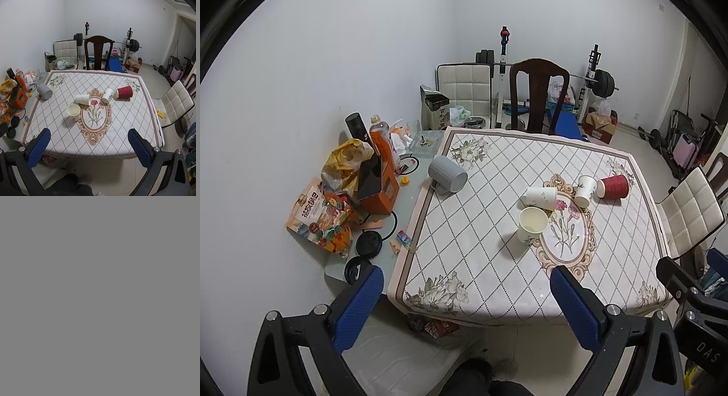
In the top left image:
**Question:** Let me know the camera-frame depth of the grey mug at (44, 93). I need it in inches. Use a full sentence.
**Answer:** Looking through the camera, the grey mug at (44, 93) is about 21.5 in away.

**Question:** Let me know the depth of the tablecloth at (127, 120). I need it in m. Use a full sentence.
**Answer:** Seen from the camera, the tablecloth at (127, 120) lies at a depth of 0.551 m.

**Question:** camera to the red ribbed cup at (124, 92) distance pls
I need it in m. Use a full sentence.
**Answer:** Along the camera's viewing axis, the red ribbed cup at (124, 92) is 0.617 m out.

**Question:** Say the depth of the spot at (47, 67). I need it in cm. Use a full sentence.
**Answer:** The range from the camera to the spot at (47, 67) is 117.3 cm.

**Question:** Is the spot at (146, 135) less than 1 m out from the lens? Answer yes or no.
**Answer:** Yes

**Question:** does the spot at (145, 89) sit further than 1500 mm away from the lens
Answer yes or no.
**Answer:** No

